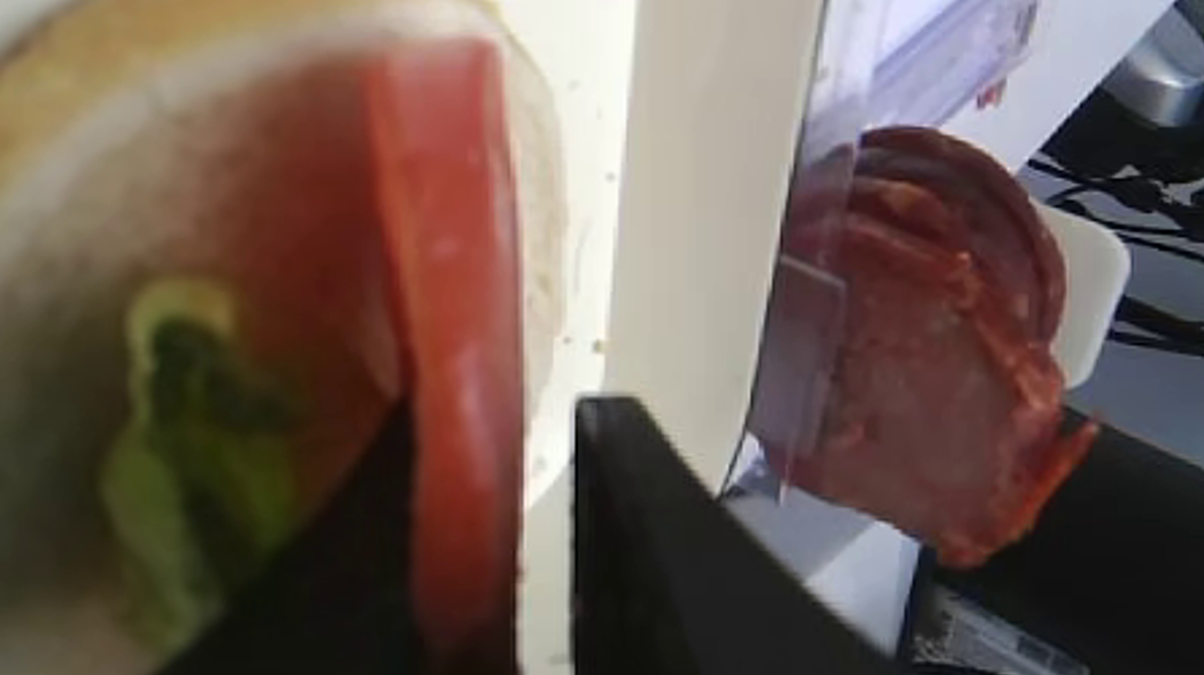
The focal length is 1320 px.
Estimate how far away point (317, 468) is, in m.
0.120
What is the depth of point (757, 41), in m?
0.183
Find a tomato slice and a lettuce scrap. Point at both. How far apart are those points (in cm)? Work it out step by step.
Tomato slice: at (449, 333), depth: about 9.7 cm
Lettuce scrap: at (201, 465), depth: about 11.7 cm
Gap in the image plane: about 2.7 cm
Depth gap = 11.7 - 9.7 = 2.0 cm
Distance = sqrt(gap in the image plane^2 + depth gap^2) = sqrt(2.7^2 + 2.0^2) = 3.4 cm
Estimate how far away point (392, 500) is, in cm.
9.5
